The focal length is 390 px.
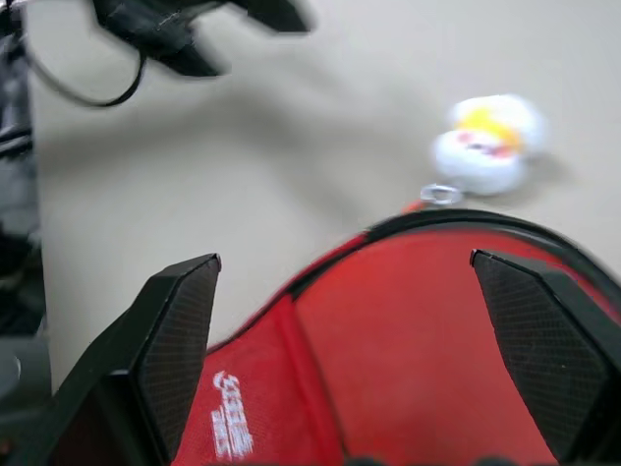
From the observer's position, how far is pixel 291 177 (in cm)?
27.9

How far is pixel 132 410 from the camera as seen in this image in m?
0.060

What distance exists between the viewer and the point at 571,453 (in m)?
0.066

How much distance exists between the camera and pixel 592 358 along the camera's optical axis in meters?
0.062

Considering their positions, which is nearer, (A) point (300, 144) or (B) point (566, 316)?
(B) point (566, 316)

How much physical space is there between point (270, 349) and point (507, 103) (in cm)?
20.3

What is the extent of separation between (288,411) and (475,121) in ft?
0.643

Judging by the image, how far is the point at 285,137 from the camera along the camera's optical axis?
296 millimetres

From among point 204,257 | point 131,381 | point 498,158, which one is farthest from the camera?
point 498,158

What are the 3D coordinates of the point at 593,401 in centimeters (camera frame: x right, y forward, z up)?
(4.5, 6.2, -2.7)

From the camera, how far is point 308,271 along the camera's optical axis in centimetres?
22.7

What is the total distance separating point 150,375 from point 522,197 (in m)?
0.236

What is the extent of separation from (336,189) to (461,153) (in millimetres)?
82

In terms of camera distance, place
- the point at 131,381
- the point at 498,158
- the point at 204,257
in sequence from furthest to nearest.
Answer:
the point at 498,158, the point at 204,257, the point at 131,381

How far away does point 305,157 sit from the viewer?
0.937 feet

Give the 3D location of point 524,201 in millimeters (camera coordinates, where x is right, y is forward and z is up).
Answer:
(128, 233, 19)

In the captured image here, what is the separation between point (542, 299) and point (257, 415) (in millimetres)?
159

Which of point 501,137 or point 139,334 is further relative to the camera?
point 501,137

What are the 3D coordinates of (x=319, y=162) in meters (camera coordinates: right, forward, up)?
(0.007, 0.281, 0.051)

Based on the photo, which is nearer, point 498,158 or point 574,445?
point 574,445

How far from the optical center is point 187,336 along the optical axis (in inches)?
3.08

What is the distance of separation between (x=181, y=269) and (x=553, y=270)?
0.079 m

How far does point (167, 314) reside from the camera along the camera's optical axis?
0.227ft
